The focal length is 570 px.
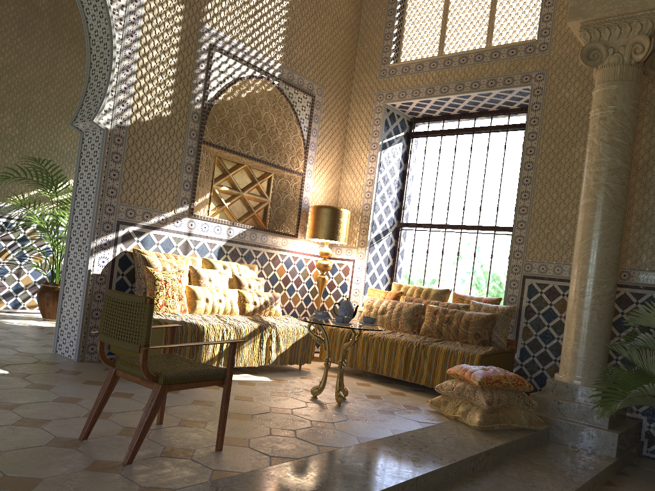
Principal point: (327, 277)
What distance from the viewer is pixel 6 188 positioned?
11322 millimetres

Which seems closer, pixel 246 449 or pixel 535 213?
pixel 246 449

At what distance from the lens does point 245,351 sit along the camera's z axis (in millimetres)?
7967

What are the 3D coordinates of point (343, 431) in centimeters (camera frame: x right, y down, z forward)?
(16, 155, 568)

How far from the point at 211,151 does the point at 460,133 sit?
4.85 metres

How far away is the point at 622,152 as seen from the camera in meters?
7.36

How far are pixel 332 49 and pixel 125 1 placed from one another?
436 cm

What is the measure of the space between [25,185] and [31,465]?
9.36 metres

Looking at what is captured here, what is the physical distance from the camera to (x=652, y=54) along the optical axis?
746 centimetres

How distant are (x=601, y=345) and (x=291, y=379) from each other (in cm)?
420

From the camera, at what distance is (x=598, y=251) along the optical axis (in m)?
7.37

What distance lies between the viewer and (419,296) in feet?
31.8

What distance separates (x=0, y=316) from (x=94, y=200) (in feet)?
16.7

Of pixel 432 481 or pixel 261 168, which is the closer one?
pixel 432 481

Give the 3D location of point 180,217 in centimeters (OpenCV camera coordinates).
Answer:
(-222, -90, 851)

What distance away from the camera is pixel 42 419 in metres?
4.86

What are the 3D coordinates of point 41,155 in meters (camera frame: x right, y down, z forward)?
(-5.94, -2.53, 11.78)

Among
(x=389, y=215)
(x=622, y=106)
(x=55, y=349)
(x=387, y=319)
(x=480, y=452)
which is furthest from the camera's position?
(x=389, y=215)

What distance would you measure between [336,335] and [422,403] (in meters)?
2.26

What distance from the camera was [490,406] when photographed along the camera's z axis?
6447mm

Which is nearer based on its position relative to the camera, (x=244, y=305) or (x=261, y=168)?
(x=244, y=305)

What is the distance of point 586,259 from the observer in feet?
24.4

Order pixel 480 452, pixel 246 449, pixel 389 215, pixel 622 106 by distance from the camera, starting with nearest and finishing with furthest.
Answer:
pixel 246 449, pixel 480 452, pixel 622 106, pixel 389 215
